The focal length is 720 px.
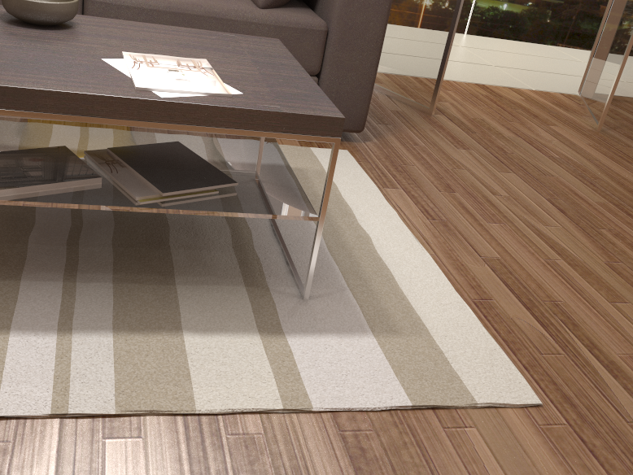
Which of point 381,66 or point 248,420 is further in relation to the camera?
point 381,66

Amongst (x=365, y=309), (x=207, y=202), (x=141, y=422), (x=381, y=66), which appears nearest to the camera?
(x=141, y=422)

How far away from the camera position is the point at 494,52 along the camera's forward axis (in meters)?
6.37

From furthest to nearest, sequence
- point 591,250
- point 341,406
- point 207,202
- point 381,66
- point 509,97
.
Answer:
point 509,97, point 381,66, point 591,250, point 207,202, point 341,406

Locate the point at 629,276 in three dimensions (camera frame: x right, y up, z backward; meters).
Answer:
(1.13, -0.14, -2.65)

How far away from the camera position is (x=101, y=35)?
2.17 m

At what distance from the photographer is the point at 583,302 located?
7.89 ft

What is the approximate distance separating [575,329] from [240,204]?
1.10 metres

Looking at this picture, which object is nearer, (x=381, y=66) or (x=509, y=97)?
(x=381, y=66)

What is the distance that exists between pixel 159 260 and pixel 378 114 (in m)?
2.16

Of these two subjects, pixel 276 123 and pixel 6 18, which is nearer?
pixel 276 123

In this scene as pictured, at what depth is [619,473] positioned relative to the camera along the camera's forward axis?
166cm

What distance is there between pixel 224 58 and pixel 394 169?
4.12 ft

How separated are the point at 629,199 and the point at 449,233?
122cm

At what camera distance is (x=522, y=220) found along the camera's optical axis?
2955mm

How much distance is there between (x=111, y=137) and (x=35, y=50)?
1.30 ft

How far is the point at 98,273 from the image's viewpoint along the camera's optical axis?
2.01 m

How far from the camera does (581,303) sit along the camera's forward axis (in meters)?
2.39

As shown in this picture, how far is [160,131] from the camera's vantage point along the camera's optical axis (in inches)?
93.0

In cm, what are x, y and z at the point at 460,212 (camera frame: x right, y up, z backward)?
(58, 10, -292)

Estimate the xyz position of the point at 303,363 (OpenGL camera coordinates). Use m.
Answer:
(-0.03, -0.32, -1.81)

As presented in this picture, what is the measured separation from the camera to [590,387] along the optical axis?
77.1 inches

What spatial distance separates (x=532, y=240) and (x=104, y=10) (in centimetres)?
191
